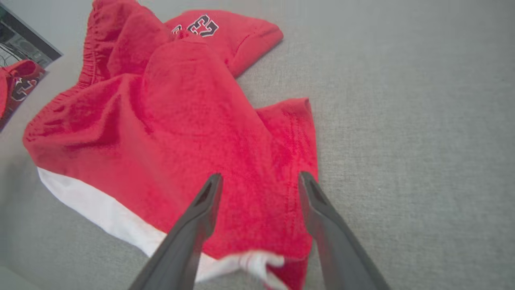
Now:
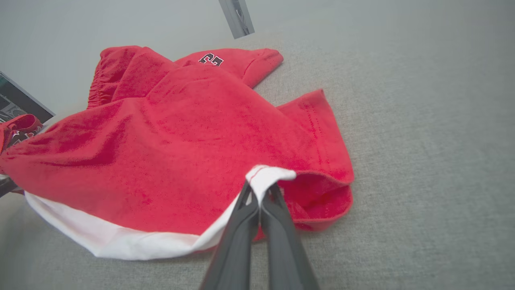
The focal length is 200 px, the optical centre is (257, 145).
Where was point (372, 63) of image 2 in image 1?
[378, 62]
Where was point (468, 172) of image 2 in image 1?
[431, 222]
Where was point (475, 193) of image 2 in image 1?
[429, 244]
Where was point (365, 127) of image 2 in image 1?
[345, 146]
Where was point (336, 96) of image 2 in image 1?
[326, 99]
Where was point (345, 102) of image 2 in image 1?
[333, 110]
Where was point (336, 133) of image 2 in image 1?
[312, 150]
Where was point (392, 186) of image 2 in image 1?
[351, 219]
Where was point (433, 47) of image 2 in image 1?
[455, 51]
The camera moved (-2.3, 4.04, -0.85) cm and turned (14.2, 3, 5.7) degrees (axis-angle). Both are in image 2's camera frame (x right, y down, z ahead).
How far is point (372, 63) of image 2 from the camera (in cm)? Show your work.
In image 1: (378, 62)
Lens distortion: small
Corrected for the turn = (378, 62) rotated by (-14.2, -3, -5.7) degrees = (351, 107)
Parallax in y = 107 − 63 = 44 px
Pixels from centre = 107 − 145 = -38 px
Depth = (focal length × move down − pixels from centre × move ahead) / parallax = (200 × 4.04 − (-38) × (-0.85)) / 44 = (808 − 32.3) / 44 = 775.7 / 44 = 17.6 cm
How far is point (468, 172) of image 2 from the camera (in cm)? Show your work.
In image 1: (431, 222)
Lens distortion: too large to triangulate
Depth ≈ 10.2 cm
